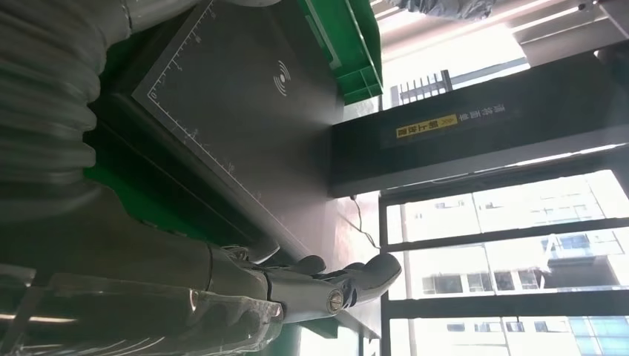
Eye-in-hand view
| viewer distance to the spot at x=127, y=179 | 244 mm |
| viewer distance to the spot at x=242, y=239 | 325 mm |
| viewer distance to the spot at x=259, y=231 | 316 mm |
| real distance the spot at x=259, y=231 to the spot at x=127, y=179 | 126 mm |
